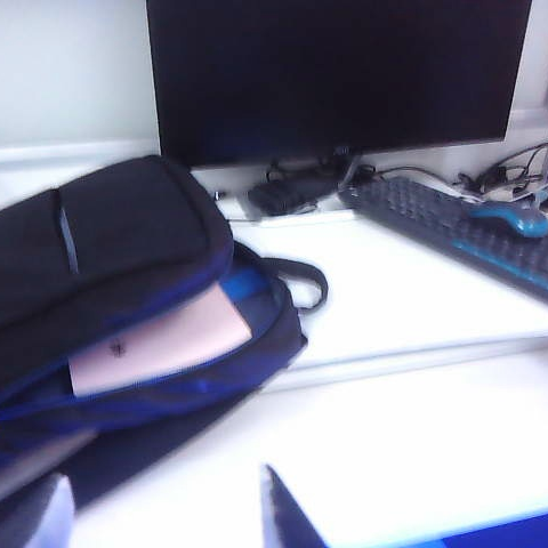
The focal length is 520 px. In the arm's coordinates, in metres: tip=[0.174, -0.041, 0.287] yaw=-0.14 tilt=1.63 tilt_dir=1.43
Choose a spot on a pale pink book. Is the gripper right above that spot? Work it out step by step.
Pale pink book: pixel (207, 328)
Where the gripper would land: below the image
Offset right in the image ≈ -0.005 m
Offset up in the image ≈ 0.341 m
Image right, in the arm's axes = (cos(yaw), sin(yaw)) = (cos(-0.14), sin(-0.14)) = (0.990, -0.140)
Image up, in the arm's axes = (-sin(yaw), cos(yaw)) = (0.140, 0.990)
Move = offset right × image right + offset up × image up = -0.005 × (0.990, -0.140) + 0.341 × (0.140, 0.990) = (0.043, 0.338) m
New position = tip + move = (0.174, -0.041) + (0.043, 0.338) = (0.217, 0.297) m
Length of the move = √(0.043² + 0.338²) = 0.341 m
Lined up (within 0.02 m)? 0.341 ≥ 0.02, so no
